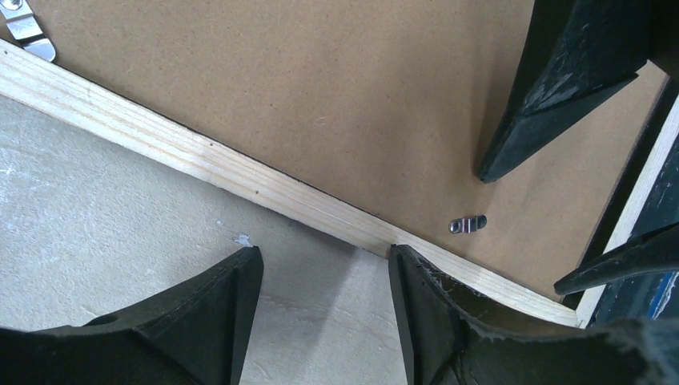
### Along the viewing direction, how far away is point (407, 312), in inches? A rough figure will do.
roughly 5 inches

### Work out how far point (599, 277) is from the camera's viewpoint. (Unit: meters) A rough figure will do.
roughly 0.12 meters

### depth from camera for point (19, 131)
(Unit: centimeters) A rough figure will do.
roughly 12 centimeters

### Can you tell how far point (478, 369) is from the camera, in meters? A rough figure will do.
roughly 0.06 meters

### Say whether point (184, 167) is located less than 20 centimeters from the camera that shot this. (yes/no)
yes

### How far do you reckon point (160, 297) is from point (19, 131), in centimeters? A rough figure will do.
roughly 8 centimeters

